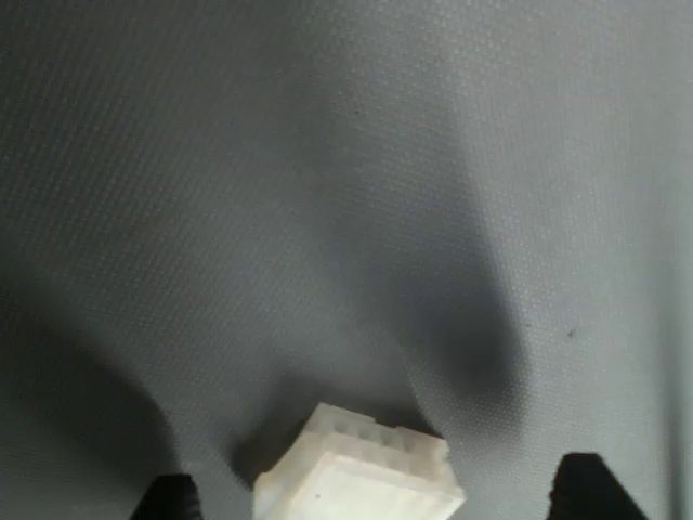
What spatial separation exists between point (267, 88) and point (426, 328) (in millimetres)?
44

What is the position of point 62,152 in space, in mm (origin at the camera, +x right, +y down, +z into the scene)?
(-33, -13, 78)

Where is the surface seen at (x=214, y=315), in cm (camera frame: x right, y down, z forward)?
(-1.9, 0.8, 9.3)

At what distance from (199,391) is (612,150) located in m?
0.068

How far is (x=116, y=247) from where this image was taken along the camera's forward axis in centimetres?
8.5

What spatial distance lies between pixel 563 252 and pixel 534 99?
0.081 feet

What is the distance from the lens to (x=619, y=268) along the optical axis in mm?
99

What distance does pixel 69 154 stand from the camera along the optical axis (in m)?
0.078

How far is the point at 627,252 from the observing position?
98 millimetres

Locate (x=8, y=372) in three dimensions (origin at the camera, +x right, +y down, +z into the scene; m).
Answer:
(-0.048, 0.016, 0.093)

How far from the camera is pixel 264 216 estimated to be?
0.281 feet

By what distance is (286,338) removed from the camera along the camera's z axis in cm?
9.7

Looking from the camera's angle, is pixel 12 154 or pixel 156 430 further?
pixel 156 430

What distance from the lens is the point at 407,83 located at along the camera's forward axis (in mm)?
79

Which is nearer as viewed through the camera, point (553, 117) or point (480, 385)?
point (553, 117)

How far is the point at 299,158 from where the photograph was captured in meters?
0.082

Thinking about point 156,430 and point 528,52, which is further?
point 156,430

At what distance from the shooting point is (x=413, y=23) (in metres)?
0.076

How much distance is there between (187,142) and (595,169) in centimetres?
5.3

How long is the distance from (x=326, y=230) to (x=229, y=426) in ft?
0.124

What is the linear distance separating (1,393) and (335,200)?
55mm
